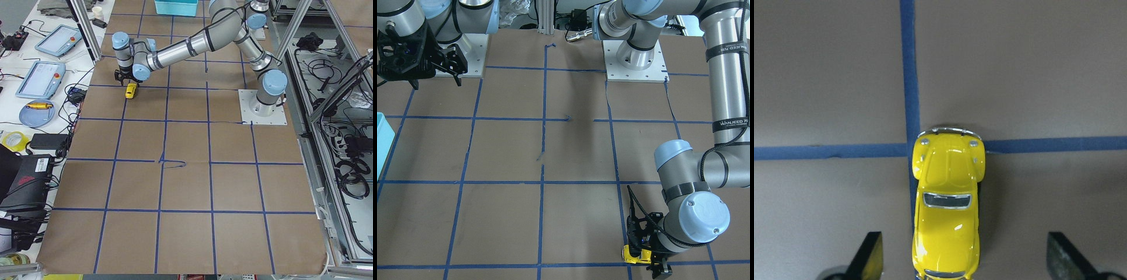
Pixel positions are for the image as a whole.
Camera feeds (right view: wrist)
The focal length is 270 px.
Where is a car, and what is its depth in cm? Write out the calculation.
Position in the image: (946, 222)
Opposite edges: (915, 203), (977, 203)
Size in the image = 977 - 915 = 62 px
Physical size ≈ 3.8 cm
Distance = focal length · physical size / size in the image = 270 · 3.8 / 62 = 16.5 cm
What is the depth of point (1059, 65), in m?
0.183
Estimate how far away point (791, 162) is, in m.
0.201
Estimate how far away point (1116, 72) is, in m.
0.182
